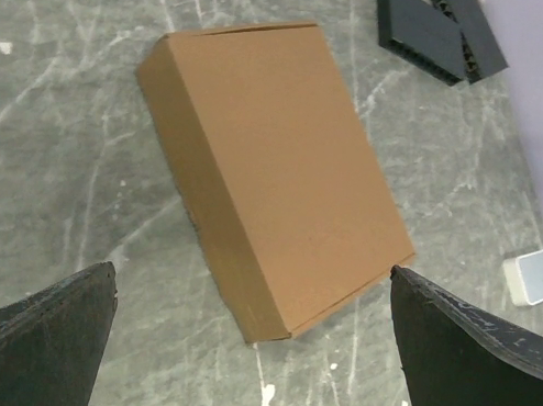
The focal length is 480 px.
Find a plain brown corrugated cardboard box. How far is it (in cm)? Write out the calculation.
Location: (279, 180)
Opposite edges: (216, 30), (334, 311)
Size in pixels = √((334 − 216)² + (311 − 30)²) = 305 px
Actual size ≈ 25.9 cm
Depth = focal length × actual size / size in pixels = 480 × 25.9 / 305 = 40.8 cm
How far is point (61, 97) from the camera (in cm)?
37.8
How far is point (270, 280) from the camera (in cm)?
37.4
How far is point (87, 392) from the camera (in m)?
0.13
